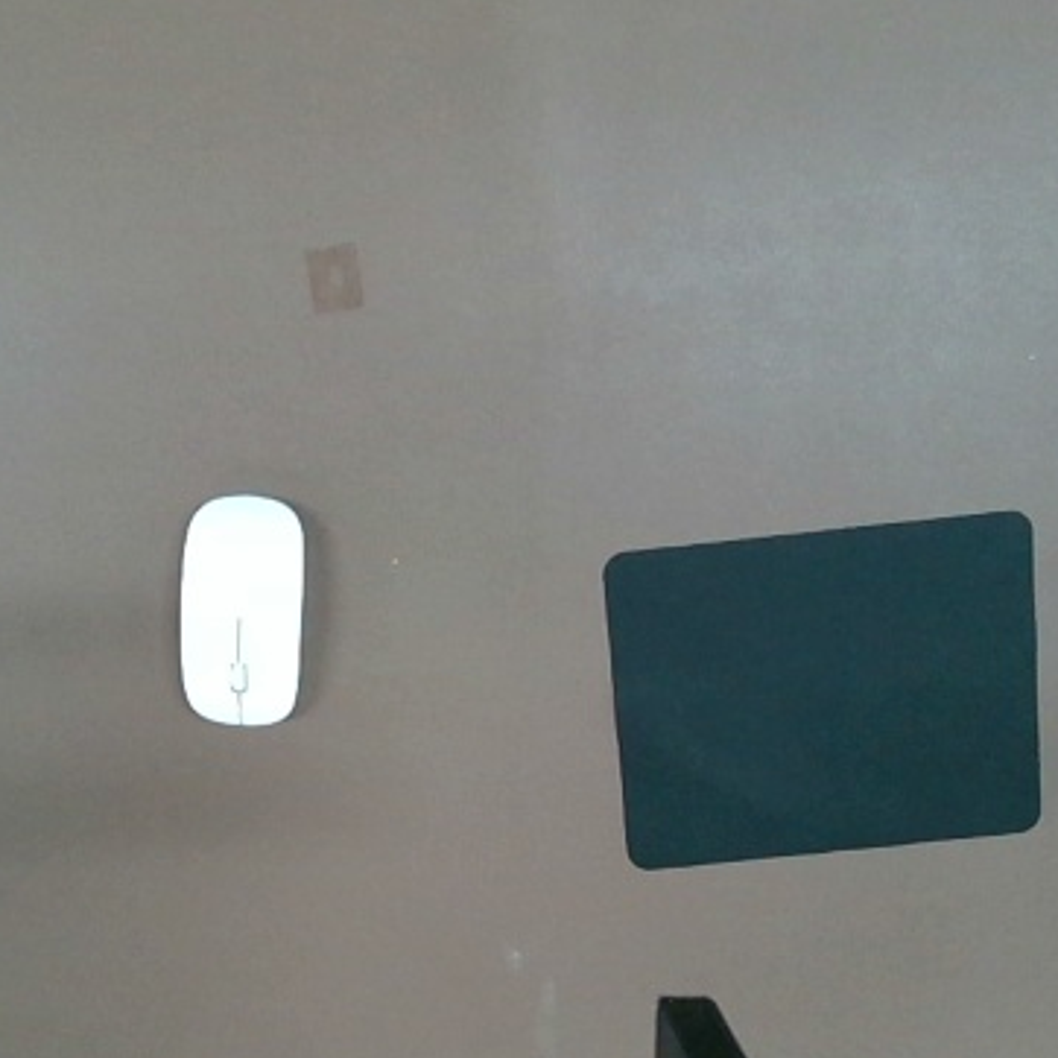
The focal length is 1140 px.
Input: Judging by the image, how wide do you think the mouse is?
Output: 0.058 metres.
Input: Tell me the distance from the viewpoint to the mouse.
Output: 0.541 metres.
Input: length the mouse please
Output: 0.112 metres.
